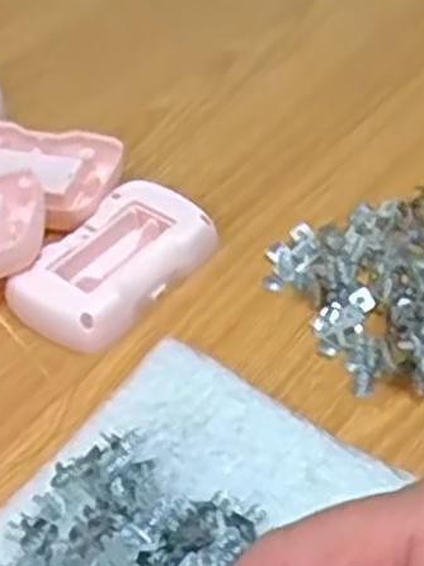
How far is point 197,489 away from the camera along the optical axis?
32.0 cm

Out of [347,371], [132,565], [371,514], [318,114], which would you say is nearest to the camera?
[371,514]

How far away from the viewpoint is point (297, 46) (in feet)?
1.769

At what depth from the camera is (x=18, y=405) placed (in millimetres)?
369

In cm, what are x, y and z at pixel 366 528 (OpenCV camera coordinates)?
(3.2, 5.1, 19.3)

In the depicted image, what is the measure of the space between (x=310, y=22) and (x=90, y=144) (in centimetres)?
16.6

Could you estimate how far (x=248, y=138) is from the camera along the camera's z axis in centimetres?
48.5

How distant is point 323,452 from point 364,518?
134mm

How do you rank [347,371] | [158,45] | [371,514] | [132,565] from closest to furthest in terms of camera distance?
[371,514]
[132,565]
[347,371]
[158,45]

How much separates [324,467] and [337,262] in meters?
0.105

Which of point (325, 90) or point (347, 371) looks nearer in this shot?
point (347, 371)

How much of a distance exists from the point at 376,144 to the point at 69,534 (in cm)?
26.3

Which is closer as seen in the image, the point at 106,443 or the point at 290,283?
the point at 106,443

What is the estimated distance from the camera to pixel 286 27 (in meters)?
0.553

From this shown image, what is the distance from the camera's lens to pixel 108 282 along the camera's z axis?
0.389m

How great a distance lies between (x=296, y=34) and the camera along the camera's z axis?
0.548m

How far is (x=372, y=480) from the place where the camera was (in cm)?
32.1

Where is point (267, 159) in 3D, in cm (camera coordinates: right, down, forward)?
(2.7, -6.0, 47.4)

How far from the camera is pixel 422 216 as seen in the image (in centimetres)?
42.1

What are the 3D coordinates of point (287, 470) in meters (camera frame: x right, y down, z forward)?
(0.026, 0.065, 0.326)

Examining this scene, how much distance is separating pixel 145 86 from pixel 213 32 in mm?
65

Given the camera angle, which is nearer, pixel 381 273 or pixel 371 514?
pixel 371 514

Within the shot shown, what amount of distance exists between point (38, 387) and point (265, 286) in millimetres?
103
